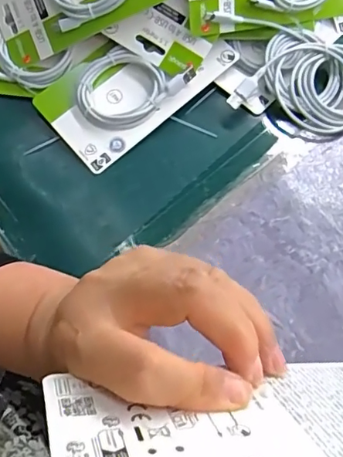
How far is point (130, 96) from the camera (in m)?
0.461
